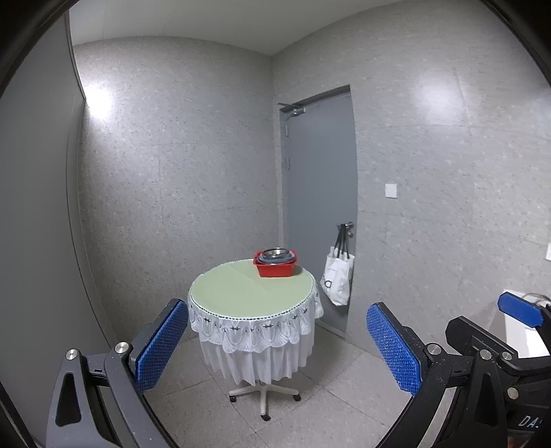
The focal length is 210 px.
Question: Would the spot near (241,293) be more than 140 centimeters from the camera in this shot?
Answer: nope

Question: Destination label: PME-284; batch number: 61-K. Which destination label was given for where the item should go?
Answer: The destination label is PME-284.

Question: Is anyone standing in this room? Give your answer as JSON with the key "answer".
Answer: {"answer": "no"}

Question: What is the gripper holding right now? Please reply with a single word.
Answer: Nothing

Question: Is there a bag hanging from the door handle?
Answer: Yes, a white bag is hanging from the door handle.

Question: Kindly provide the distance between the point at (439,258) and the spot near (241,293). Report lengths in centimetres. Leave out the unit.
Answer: 119.2

